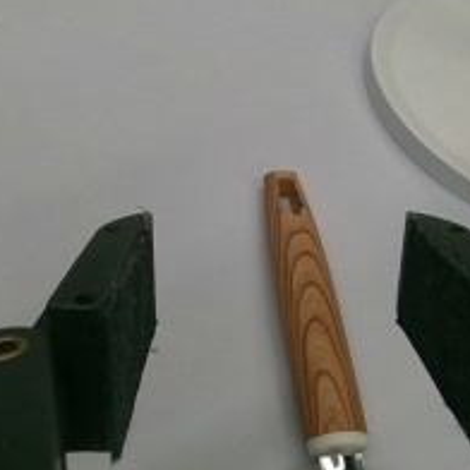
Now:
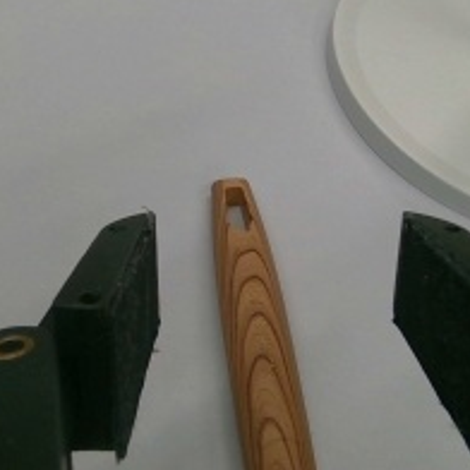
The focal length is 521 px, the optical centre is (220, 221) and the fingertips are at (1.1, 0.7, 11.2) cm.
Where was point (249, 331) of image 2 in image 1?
[303, 297]
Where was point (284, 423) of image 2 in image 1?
[336, 375]
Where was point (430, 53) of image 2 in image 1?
[459, 75]
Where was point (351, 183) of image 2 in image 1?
[388, 183]
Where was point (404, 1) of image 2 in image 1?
[434, 29]
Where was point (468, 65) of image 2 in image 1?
out of view
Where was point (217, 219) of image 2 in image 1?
[269, 205]
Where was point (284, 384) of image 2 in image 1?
[336, 343]
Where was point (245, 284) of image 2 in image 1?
[298, 258]
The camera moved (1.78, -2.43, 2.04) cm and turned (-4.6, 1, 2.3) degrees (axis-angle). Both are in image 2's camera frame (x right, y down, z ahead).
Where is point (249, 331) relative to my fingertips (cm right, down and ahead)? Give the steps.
Match in image 1: (303, 297)
Lens distortion: small
Corrected for the turn = (303, 297) rotated by (4.6, -1, -2.3) degrees = (295, 251)
Parallax in y = 251 - 331 = -80 px
Pixels from centre = 251 - 221 = 30 px
Depth = (focal length * move down - pixels from centre * move ahead) / parallax = (521 * (-2.43) - 30 * 2.04) / (-80) = (-1266.03 - 61.2) / (-80) = -1327.23 / (-80) = 16.6 cm
Right of the camera = (x - centre x) * depth / focal length = (249 - 220) * 16.6 / 521 = 0.9 cm
Down from the camera = (y - centre y) * depth / focal length = (331 - 221) * 16.6 / 521 = 3.5 cm
From the fingertips = (right, down, depth) - fingertips = (0.9, 3.5, 16.6) - (1.1, 0.7, 11.2) = (-0.2, 2.8, 5.4) cm
Would closing now pinch that exact spot? no
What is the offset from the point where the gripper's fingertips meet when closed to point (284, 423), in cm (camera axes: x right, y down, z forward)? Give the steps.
Match in image 1: (336, 375)
Lens distortion: small
Corrected for the turn = (336, 375) rotated by (4.6, -1, -2.3) degrees = (329, 326)
Parallax in y = 326 - 423 = -97 px
Pixels from centre = 326 - 221 = 105 px
Depth = (focal length * move down - pixels from centre * move ahead) / parallax = (521 * (-2.43) - 105 * 2.04) / (-97) = (-1266.03 - 214.2) / (-97) = -1480.23 / (-97) = 15.3 cm
Right of the camera = (x - centre x) * depth / focal length = (284 - 220) * 15.3 / 521 = 1.9 cm
Down from the camera = (y - centre y) * depth / focal length = (423 - 221) * 15.3 / 521 = 5.9 cm
From the fingertips = (right, down, depth) - fingertips = (1.9, 5.9, 15.3) - (1.1, 0.7, 11.2) = (0.8, 5.2, 4.1) cm
Would closing now pinch that exact spot? no
